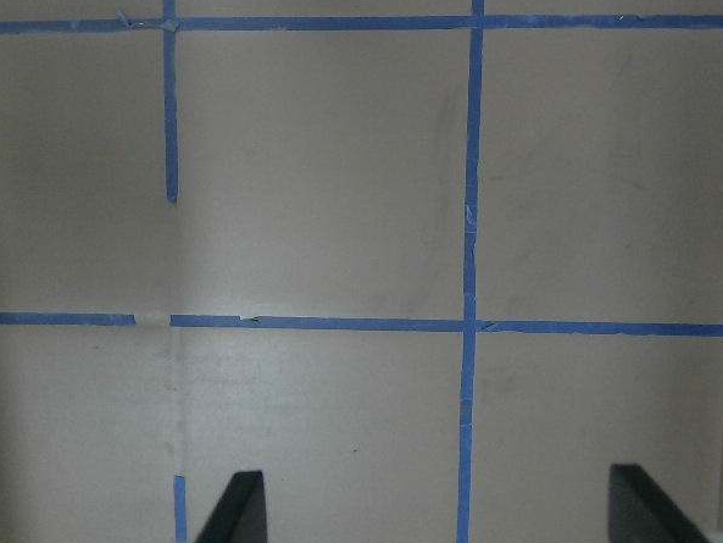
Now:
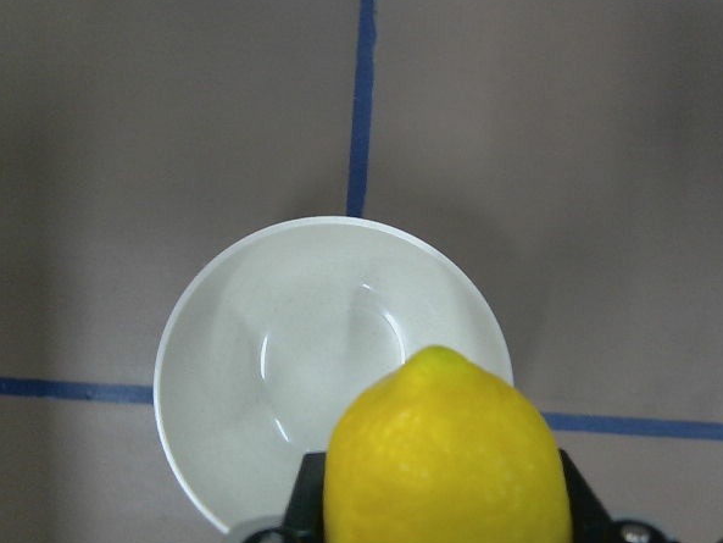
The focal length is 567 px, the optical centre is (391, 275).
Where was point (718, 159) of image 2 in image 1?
[405, 142]
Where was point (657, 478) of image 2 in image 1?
[387, 360]
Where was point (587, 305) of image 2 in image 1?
[327, 245]
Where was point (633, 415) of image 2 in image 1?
[366, 317]
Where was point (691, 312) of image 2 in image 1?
[398, 246]
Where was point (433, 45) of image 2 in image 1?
[210, 80]
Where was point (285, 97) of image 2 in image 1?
[120, 121]
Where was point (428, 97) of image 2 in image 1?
[210, 114]
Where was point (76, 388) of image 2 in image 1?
[8, 317]
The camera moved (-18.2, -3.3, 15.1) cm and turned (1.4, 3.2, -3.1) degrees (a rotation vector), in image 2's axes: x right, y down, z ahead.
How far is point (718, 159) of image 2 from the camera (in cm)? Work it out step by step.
Same point in image 1: (405, 142)
Lens distortion: small
Corrected for the turn = (405, 142) rotated by (-1.4, -3.2, 3.1) degrees = (380, 157)
Shift in x = 380 − 718 = -338 px
Pixels from centre = 380 − 391 = -11 px
Depth = (focal length × move right − pixels from centre × move ahead) ÷ shift = (567 × (-18.2) − (-11) × 15.1) ÷ (-338) = (-10319.4 − (-166.1)) ÷ (-338) = -10153.3 ÷ (-338) = 30.0 cm
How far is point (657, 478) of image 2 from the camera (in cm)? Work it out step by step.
Same point in image 1: (387, 360)
Lens distortion: small
Corrected for the turn = (387, 360) rotated by (-1.4, -3.2, 3.1) degrees = (350, 373)
Shift in x = 350 − 657 = -307 px
Pixels from centre = 350 − 391 = -41 px
Depth = (focal length × move right − pixels from centre × move ahead) ÷ shift = (567 × (-18.2) − (-41) × 15.1) ÷ (-307) = (-10319.4 − (-619.1)) ÷ (-307) = -9700.3 ÷ (-307) = 31.6 cm
